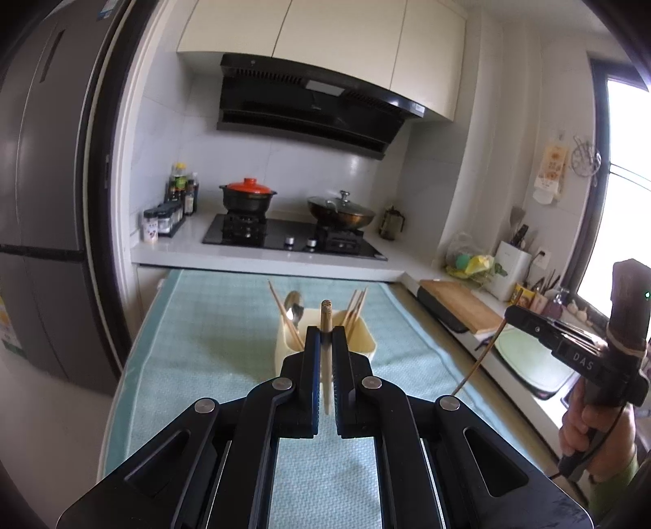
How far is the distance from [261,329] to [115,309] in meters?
0.582

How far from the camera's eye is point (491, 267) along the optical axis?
3.044ft

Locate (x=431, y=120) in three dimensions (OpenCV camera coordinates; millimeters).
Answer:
(568, -784, 1065)

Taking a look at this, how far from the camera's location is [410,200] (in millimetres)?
1304

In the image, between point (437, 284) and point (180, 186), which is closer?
point (437, 284)

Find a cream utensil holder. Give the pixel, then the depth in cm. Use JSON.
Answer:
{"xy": [364, 344], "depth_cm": 44.5}

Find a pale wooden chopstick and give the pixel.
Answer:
(326,322)

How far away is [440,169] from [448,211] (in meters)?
0.233

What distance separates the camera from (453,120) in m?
0.947

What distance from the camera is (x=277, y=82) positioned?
0.835 m

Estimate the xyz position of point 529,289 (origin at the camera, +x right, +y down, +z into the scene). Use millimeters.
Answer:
(942, 90, 862)

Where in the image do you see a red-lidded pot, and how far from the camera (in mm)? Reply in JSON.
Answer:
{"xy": [248, 197], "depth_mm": 930}

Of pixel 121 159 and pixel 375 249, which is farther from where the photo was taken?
pixel 375 249

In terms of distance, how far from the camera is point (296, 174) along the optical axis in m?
1.262

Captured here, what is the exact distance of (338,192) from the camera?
1365 millimetres

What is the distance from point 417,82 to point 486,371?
3.767 feet

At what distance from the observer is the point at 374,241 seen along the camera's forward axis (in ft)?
4.231

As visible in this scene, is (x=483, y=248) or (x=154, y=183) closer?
(x=154, y=183)

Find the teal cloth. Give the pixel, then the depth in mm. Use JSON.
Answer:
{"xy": [212, 358], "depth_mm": 455}

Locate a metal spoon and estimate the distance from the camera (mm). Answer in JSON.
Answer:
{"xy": [294, 309], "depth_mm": 457}

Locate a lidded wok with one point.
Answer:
[341, 210]

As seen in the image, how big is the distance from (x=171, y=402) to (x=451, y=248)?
46.44 inches

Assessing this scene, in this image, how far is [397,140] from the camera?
1.306m
